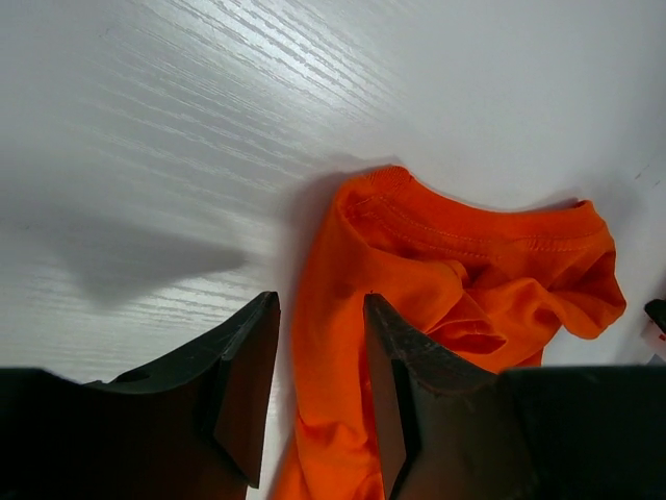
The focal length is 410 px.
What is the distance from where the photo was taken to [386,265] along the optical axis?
0.152 meters

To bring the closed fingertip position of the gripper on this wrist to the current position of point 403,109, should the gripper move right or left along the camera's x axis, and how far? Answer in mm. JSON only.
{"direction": "right", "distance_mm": 33}

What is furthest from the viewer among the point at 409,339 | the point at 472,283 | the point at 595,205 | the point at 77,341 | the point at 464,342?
the point at 595,205

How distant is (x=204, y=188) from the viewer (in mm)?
134

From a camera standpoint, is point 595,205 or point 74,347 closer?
point 74,347

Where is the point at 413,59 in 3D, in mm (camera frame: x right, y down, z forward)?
(30, -75, 156)

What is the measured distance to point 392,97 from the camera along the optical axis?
0.158 metres

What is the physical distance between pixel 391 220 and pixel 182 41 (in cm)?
10.3

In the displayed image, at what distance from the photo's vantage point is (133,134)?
0.116m

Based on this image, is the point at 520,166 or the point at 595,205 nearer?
the point at 520,166

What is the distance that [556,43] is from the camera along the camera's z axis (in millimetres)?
195

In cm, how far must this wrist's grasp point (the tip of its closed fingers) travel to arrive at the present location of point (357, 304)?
1.9

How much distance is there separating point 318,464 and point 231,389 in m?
0.157

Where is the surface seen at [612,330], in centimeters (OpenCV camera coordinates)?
(31.4, 8.5, 45.7)

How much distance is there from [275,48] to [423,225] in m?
0.102

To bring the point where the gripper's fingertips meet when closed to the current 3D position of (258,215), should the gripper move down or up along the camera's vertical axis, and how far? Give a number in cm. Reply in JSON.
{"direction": "up", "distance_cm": 3.1}

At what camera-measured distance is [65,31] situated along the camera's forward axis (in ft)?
0.322

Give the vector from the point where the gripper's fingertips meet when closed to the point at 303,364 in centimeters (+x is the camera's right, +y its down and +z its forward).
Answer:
(-0.8, 3.1, 2.9)

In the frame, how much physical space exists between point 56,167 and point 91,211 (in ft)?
0.049

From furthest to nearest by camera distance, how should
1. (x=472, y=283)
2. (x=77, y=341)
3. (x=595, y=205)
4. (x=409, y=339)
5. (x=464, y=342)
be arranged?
(x=595, y=205) → (x=472, y=283) → (x=464, y=342) → (x=77, y=341) → (x=409, y=339)

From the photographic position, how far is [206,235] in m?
0.142

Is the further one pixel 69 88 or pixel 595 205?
pixel 595 205

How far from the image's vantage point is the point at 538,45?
19.0 centimetres

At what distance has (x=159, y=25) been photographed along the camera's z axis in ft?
0.353

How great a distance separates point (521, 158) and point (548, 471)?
221 millimetres

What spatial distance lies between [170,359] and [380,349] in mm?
48

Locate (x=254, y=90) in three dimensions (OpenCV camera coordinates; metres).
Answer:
(-0.026, -0.053, 0.129)
